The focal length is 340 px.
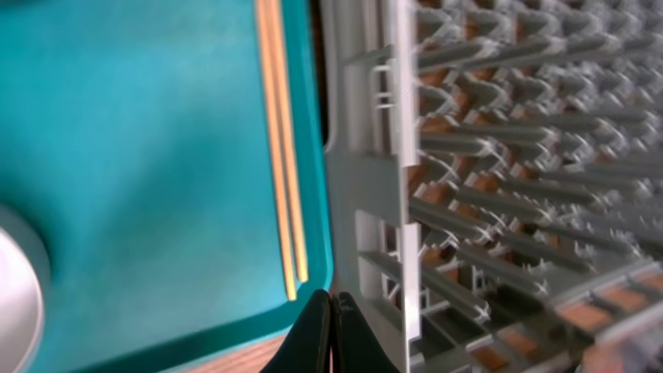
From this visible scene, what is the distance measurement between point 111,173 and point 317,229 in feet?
0.446

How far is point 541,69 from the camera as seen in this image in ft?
0.985

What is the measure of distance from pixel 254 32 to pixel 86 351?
0.760 ft

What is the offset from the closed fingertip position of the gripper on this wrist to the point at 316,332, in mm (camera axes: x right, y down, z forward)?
(-2, -4, -27)

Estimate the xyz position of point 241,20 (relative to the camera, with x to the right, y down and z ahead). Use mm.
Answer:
(-58, -106, 212)

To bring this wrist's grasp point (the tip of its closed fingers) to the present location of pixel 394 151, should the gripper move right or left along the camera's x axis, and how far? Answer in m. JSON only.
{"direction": "right", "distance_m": 0.031}

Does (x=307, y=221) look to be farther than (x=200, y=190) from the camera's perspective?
Yes

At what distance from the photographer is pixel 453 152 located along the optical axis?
8.23 inches

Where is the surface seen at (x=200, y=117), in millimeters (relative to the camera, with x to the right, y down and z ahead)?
(-84, -45, 214)

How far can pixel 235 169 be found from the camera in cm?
22.8

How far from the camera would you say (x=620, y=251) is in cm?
29.0

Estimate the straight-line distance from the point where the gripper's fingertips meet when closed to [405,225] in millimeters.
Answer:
82

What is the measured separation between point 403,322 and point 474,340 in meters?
0.119

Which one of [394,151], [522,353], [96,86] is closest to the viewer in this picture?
[394,151]

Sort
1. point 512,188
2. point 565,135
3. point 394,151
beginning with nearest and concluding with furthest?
point 394,151 → point 512,188 → point 565,135

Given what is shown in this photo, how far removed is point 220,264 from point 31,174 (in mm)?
119

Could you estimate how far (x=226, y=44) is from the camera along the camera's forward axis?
212mm

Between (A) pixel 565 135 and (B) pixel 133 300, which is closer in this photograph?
(B) pixel 133 300

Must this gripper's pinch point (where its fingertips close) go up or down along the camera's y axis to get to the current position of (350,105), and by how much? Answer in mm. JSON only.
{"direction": "up", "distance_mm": 81}

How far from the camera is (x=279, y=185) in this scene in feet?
0.783

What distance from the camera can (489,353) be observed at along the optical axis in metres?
0.251

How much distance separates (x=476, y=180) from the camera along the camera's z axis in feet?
0.951

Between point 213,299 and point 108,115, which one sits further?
point 213,299

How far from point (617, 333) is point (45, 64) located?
1.442ft

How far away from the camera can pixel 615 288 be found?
1.048 ft

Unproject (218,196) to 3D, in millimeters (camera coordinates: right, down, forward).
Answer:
(-77, 6, 227)

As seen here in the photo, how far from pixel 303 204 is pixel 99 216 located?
12.8 centimetres
